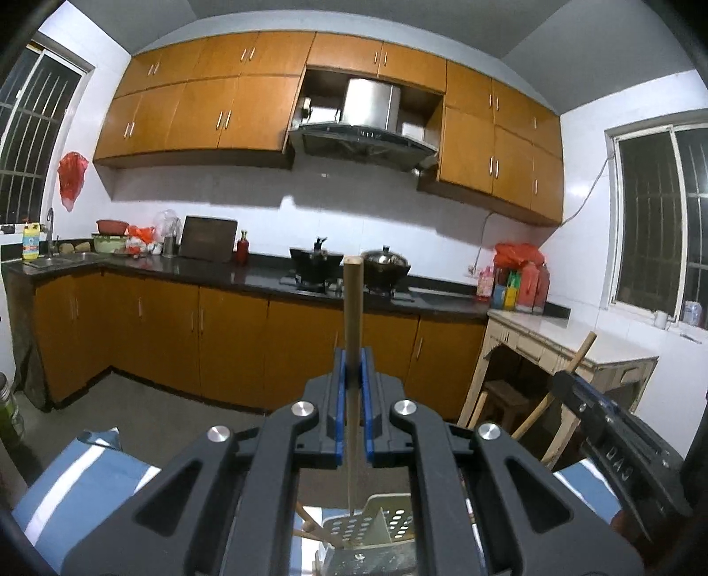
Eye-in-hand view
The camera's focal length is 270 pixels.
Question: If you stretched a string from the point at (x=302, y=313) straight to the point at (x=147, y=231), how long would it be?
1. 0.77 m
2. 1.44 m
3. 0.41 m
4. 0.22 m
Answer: 2.

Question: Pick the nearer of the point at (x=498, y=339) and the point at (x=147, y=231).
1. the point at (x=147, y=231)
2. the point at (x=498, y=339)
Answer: 2.

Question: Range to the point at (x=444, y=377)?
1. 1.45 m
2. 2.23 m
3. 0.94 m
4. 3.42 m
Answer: 1.

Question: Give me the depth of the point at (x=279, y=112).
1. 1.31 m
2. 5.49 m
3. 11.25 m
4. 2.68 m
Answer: 1.

